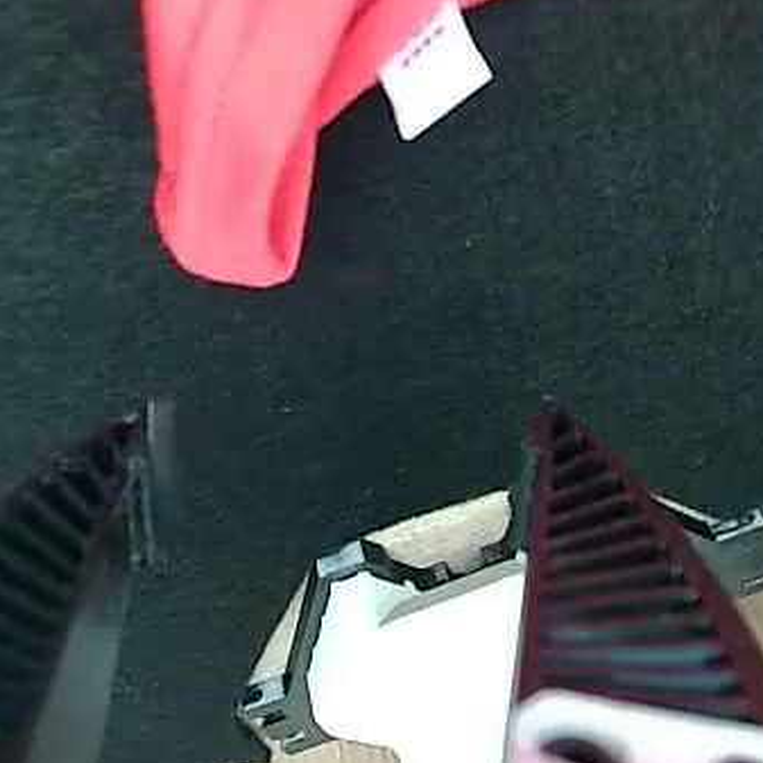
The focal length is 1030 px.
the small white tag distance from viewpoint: 17 cm
